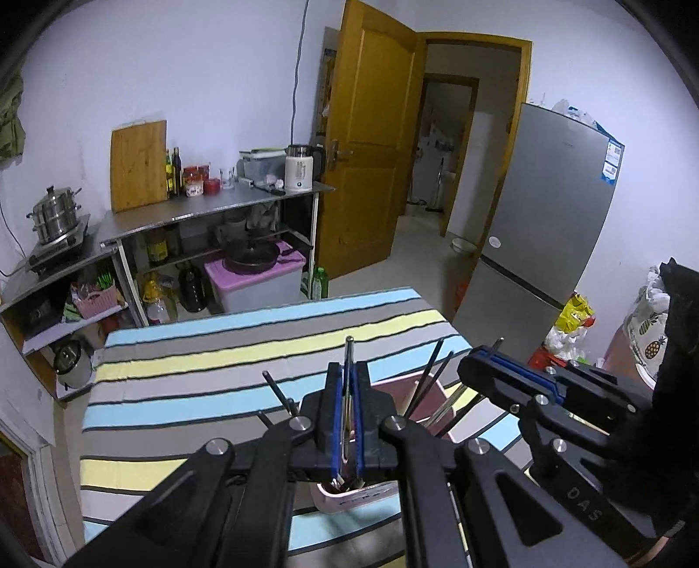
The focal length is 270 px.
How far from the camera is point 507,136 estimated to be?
76.11 inches

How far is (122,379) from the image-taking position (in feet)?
1.088

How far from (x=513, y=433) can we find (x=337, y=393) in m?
0.415

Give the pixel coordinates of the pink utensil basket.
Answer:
(350, 498)

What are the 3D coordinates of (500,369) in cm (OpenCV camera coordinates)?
(7.5, 3.4, 11.3)

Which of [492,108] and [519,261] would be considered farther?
[492,108]

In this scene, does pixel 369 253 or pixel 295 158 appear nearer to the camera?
pixel 295 158

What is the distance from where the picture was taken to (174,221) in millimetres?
871

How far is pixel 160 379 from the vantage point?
0.356 m

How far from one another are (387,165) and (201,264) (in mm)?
1377

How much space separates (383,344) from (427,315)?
155mm

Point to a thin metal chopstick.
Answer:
(348,350)

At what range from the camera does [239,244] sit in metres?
1.347

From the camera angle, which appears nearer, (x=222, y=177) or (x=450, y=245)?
(x=222, y=177)

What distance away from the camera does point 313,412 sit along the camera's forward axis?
0.287 feet

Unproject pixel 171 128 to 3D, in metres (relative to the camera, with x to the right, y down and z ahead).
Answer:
(-0.894, -0.881, 0.944)

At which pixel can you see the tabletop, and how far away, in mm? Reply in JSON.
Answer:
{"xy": [184, 367], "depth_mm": 389}

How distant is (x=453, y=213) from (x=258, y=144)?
2298 millimetres

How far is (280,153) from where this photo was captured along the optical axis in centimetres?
123.4

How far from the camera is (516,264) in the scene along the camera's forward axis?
100.9 cm
